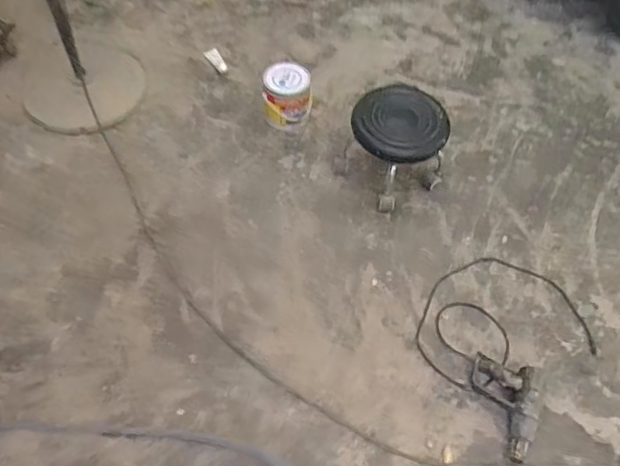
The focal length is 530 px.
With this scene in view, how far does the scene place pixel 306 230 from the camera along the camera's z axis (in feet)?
5.283

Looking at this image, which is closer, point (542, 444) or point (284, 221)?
point (542, 444)

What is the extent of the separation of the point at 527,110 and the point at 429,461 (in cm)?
123.3

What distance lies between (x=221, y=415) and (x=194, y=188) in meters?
0.710

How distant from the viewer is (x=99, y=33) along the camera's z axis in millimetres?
1936

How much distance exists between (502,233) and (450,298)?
284 millimetres

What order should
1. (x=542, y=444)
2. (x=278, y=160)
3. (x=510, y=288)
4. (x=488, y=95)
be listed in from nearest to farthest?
(x=542, y=444)
(x=510, y=288)
(x=278, y=160)
(x=488, y=95)

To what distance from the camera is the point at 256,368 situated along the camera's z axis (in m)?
1.449

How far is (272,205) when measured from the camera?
165.1cm

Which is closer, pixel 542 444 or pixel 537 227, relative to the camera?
pixel 542 444

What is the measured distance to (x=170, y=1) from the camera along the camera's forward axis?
2137 millimetres

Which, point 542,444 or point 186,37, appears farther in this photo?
point 186,37

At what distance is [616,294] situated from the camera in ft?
4.912

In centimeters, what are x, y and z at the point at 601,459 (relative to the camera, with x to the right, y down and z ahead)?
(70.0, 54.2, 126.8)

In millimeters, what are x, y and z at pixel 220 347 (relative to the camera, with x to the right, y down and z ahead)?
(-246, 315, 1452)

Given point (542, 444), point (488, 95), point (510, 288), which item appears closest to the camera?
point (542, 444)

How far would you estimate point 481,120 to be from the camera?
181.8cm

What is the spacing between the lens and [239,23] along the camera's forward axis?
2.067 metres

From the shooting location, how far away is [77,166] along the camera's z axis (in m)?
1.667

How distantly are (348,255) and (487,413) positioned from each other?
0.562 metres

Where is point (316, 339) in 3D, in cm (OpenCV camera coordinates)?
(1.7, 29.7, 147.7)

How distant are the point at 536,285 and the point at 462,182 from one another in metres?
0.392

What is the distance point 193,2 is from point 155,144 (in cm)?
75.7
